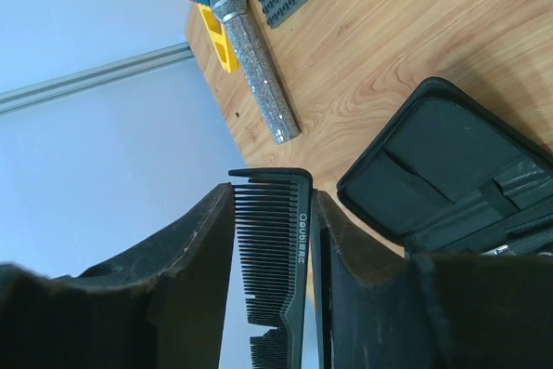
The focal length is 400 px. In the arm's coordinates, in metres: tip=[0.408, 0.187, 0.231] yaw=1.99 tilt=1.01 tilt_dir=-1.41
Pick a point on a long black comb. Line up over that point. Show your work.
Long black comb: pixel (272, 199)
Going straight down, the gripper lands at: (273, 191)
Offset right in the image ≈ 0.004 m
Offset up in the image ≈ 0.001 m
Image right, in the arm's axes = (cos(yaw), sin(yaw)) = (cos(1.99), sin(1.99)) = (-0.407, 0.913)
Image up, in the arm's axes = (-sin(yaw), cos(yaw)) = (-0.913, -0.407)
Move = offset right * image right + offset up * image up = 0.004 * (-0.407, 0.913) + 0.001 * (-0.913, -0.407) = (-0.003, 0.003) m
New position = tip + move = (0.408, 0.187) + (-0.003, 0.003) = (0.405, 0.190) m
Length of the move = sqrt((-0.003)^2 + 0.003^2) = 0.004 m
Lined up already (within 0.02 m)? 0.004 < 0.02, so yes
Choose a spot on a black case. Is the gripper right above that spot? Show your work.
Black case: pixel (453, 185)
Going straight down, the gripper lands at: (273, 191)
Offset right in the image ≈ -0.041 m, ignoring height (the point only appears right of the landing spot because of the viewpoint)
Offset up in the image ≈ -0.133 m
Image right, in the arm's axes = (cos(yaw), sin(yaw)) = (cos(1.99), sin(1.99)) = (-0.407, 0.913)
Image up, in the arm's axes = (-sin(yaw), cos(yaw)) = (-0.913, -0.407)
Move = offset right * image right + offset up * image up = -0.041 * (-0.407, 0.913) + (-0.133) * (-0.913, -0.407) = (0.138, 0.017) m
New position = tip + move = (0.408, 0.187) + (0.138, 0.017) = (0.546, 0.204) m
Length of the move = sqrt(0.138^2 + 0.017^2) = 0.139 m
Lined up (within 0.02 m)? 0.139 >= 0.02, so no
